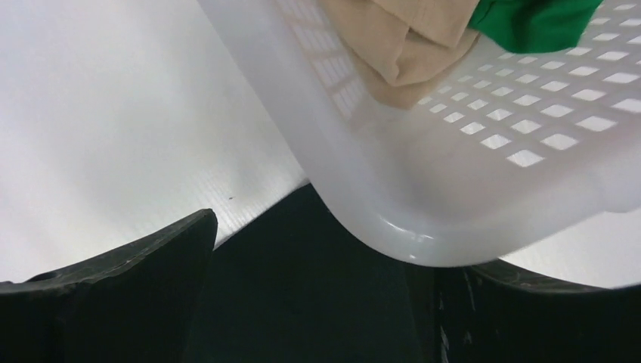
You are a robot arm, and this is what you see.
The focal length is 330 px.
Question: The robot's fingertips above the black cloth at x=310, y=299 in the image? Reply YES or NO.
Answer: YES

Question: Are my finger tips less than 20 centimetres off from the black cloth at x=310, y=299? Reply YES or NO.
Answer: YES

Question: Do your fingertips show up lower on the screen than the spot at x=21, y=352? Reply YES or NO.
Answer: NO

